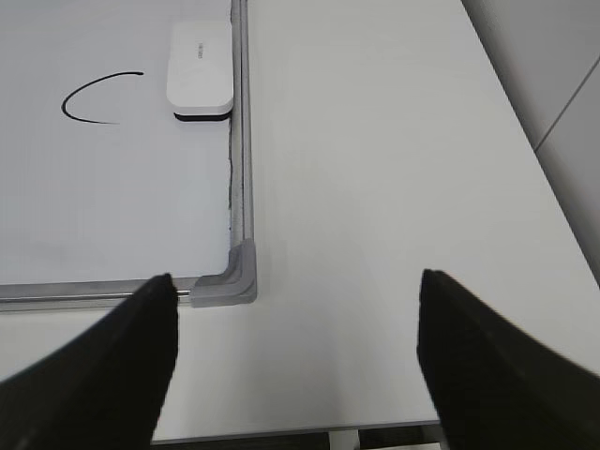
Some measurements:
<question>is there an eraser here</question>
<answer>Yes.</answer>
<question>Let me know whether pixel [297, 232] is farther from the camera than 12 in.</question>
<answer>Yes.</answer>
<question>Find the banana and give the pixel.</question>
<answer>Can't see any banana.</answer>
